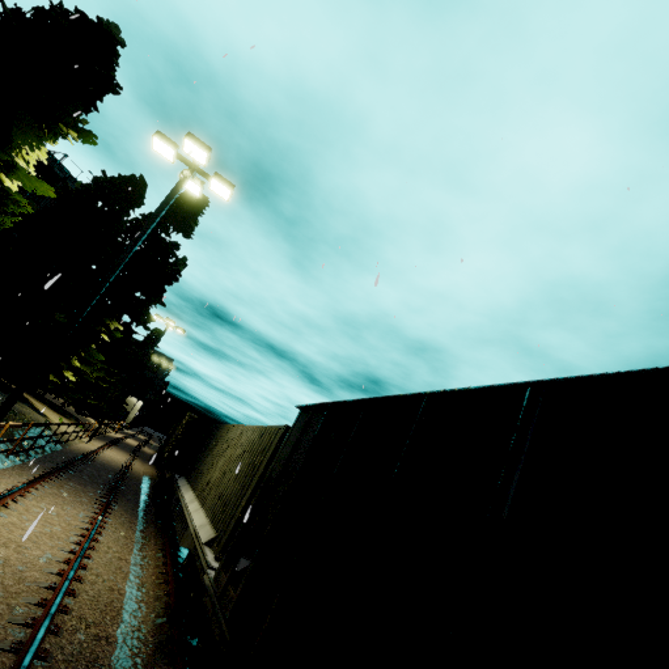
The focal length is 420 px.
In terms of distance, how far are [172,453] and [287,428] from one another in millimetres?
20826

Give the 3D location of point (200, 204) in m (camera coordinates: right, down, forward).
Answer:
(-9.86, -9.56, 32.08)

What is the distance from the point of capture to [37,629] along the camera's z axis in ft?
18.4

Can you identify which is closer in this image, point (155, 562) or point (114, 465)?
point (155, 562)

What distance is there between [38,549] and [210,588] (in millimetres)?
4694

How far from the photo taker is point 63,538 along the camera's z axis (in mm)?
9480

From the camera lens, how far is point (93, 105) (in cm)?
967

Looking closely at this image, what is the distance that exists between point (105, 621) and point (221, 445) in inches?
267

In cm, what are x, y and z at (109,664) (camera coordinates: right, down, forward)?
(-318, 467, 586)

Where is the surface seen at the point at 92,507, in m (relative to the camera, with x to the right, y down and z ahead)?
(-7.53, 5.40, 13.16)

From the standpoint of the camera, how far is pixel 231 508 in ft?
27.7

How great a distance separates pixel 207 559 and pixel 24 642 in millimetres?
2532

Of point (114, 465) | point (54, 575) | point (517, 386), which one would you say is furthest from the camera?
point (114, 465)

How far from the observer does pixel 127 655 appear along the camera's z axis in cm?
625

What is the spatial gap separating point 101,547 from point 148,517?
240 inches

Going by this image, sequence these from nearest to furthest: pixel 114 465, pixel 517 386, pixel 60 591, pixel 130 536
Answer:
1. pixel 517 386
2. pixel 60 591
3. pixel 130 536
4. pixel 114 465

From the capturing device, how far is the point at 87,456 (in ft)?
72.6

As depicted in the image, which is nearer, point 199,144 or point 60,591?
point 60,591

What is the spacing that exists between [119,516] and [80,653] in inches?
349

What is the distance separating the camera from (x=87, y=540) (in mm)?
9400

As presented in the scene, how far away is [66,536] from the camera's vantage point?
9.72 meters

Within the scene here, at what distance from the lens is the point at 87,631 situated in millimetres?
6281
